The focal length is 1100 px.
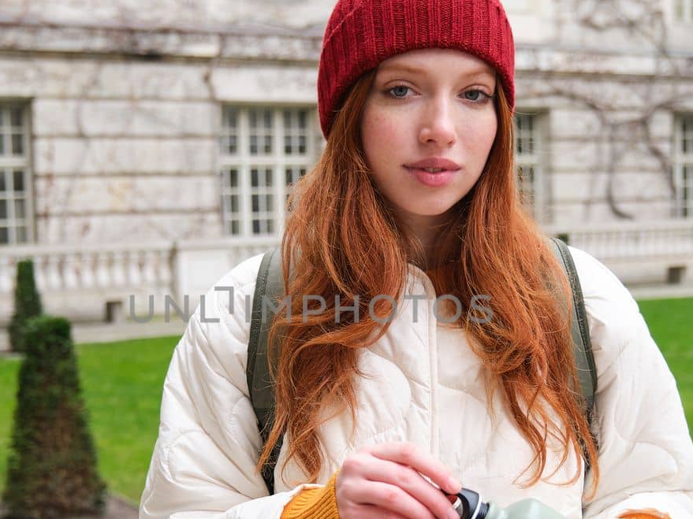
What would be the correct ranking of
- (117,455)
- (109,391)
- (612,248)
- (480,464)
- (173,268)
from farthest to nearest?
1. (612,248)
2. (173,268)
3. (109,391)
4. (117,455)
5. (480,464)

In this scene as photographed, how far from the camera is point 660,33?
74.7 feet

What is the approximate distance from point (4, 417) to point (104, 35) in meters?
9.85

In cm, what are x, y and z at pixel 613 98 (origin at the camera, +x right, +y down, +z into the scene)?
(527, -317, 2210)

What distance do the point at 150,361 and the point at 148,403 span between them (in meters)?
2.39

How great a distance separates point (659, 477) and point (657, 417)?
95 millimetres

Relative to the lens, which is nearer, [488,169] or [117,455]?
[488,169]

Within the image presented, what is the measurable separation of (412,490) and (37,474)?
5027 millimetres

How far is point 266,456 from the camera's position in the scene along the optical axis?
169 centimetres

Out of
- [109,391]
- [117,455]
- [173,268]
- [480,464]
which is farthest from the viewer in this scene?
[173,268]

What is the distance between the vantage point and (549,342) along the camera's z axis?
174cm

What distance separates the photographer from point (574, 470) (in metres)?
1.74

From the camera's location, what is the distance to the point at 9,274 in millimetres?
15844

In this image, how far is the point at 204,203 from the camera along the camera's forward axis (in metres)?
18.2

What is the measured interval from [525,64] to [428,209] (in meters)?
19.8

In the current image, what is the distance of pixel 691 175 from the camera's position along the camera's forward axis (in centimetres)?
2355

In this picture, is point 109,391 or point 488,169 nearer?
point 488,169

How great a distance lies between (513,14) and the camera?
2113 cm

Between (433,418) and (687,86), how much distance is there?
22610mm

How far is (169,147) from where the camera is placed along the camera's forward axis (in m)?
18.0

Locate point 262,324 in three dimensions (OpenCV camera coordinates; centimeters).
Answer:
(-13, 10, 174)

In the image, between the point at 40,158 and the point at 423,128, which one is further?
the point at 40,158

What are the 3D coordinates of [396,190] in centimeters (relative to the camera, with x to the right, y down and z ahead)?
(8, -11, 177)
